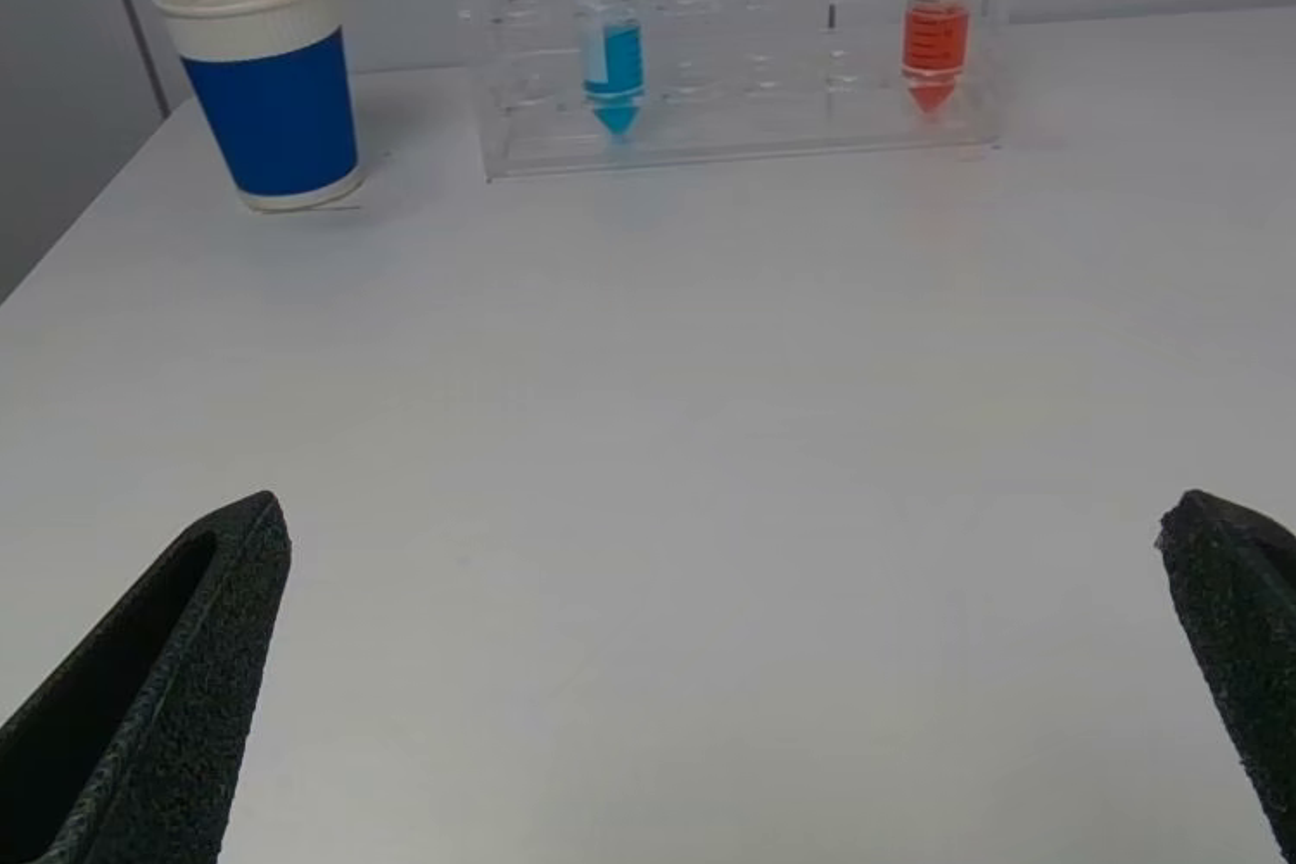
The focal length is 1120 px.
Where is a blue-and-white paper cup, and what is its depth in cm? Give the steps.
Position in the image: (254, 12)
Endpoints: (198, 94), (345, 75)
Size in the image = sqrt((345 - 198)**2 + (94 - 75)**2) = 148 px
True size ~ 6.4 cm
Depth = focal length * true size / size in the image = 1120 * 6.4 / 148 = 48.4 cm
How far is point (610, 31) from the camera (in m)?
0.501
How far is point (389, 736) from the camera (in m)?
0.275
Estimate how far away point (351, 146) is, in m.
0.530
